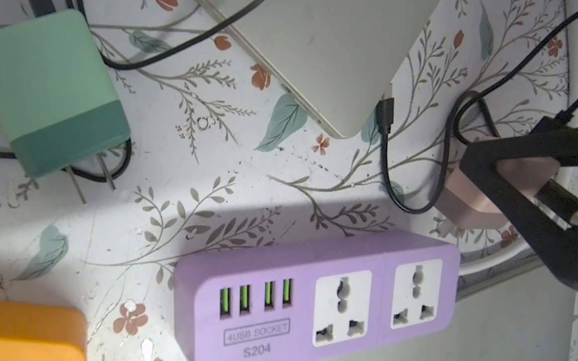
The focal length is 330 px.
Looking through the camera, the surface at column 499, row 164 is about 210 mm away.
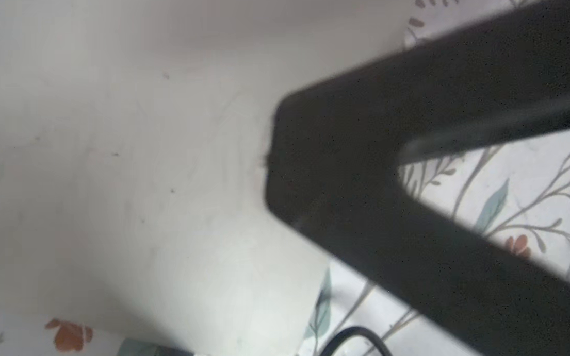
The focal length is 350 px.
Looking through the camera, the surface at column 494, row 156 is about 145 mm away.
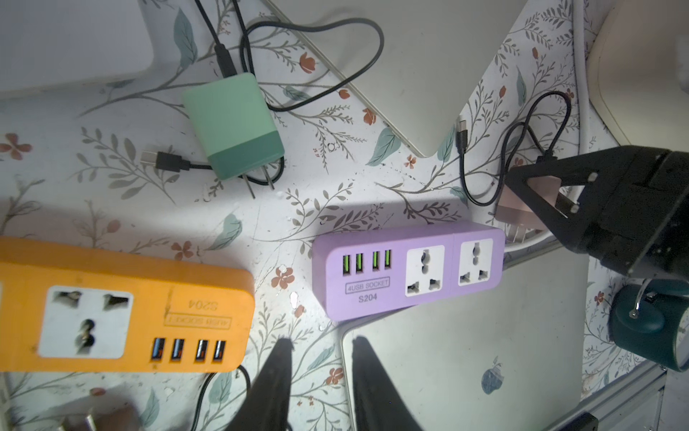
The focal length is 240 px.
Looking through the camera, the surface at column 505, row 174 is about 214 mm away.
